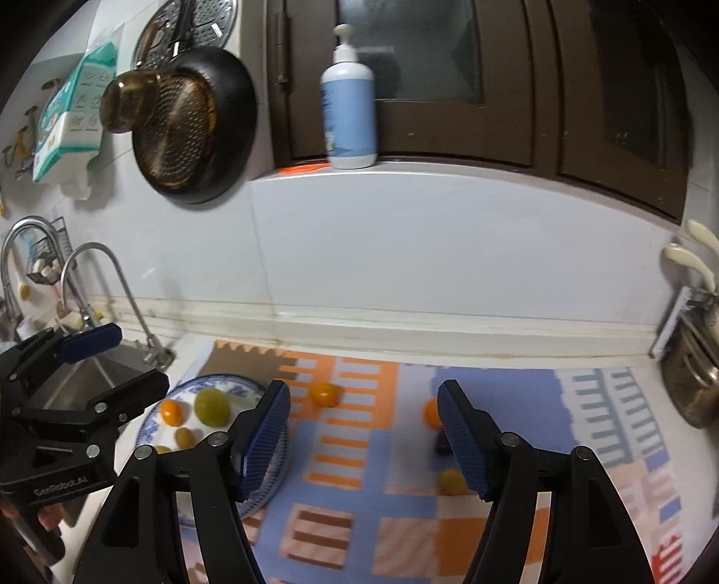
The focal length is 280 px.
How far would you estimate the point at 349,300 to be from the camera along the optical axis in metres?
0.376

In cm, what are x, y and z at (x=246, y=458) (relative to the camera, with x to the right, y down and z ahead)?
(-3.5, 4.5, 6.8)

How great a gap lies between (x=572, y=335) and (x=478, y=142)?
12.26 inches

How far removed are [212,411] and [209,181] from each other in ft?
0.902

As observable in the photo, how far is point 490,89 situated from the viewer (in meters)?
0.242

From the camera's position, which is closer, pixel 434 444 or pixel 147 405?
pixel 147 405

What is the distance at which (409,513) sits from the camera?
0.675 ft

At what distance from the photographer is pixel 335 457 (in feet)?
0.858

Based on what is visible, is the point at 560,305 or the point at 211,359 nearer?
the point at 560,305

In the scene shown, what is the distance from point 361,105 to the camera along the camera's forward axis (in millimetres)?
240

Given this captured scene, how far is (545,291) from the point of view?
0.320m

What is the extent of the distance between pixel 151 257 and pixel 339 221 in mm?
360

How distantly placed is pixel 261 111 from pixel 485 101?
287 mm

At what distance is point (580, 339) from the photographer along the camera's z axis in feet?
1.094

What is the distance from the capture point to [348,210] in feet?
0.999

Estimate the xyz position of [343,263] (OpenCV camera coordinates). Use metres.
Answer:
(-0.026, -0.057, 0.346)

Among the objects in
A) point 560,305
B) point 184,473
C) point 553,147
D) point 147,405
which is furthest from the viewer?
point 560,305

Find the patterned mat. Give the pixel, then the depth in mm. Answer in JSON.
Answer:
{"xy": [405, 517], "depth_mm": 203}
